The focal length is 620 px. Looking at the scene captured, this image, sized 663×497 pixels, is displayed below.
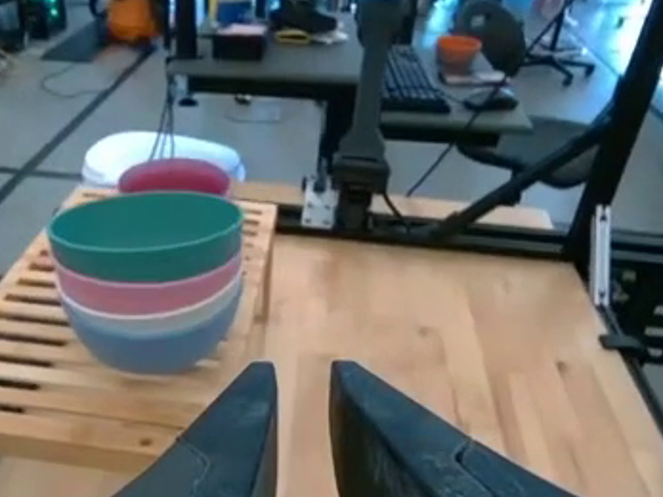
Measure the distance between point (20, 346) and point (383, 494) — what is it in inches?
20.04

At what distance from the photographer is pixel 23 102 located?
3.641 metres

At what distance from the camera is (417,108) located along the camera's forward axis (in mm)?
1400

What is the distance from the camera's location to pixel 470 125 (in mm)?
1393

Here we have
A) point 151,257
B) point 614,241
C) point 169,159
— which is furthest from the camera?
point 614,241

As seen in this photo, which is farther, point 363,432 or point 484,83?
point 484,83

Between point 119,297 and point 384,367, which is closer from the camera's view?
point 119,297

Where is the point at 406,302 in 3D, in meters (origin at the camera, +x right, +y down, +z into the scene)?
(0.104, 0.079, 0.910)

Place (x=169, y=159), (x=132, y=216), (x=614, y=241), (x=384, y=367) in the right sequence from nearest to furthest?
(x=132, y=216) → (x=169, y=159) → (x=384, y=367) → (x=614, y=241)

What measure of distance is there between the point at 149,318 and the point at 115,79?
13.516 ft

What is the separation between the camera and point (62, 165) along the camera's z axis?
2.981 metres

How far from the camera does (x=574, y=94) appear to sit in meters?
4.629

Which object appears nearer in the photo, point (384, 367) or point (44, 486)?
point (44, 486)

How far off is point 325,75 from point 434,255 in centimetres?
49.6

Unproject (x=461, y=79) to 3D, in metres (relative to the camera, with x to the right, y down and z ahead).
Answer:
(0.313, -0.414, 1.593)

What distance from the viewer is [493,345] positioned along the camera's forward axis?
0.851 meters

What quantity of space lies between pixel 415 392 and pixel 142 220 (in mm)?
399

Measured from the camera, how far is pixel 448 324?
876mm

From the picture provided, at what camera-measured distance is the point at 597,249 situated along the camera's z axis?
3.262 feet

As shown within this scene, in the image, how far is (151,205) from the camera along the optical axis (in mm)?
525

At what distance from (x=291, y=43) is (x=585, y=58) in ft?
14.321

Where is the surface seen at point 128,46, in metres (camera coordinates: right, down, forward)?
(-1.582, -1.572, 4.739)

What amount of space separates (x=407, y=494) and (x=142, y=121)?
3747mm
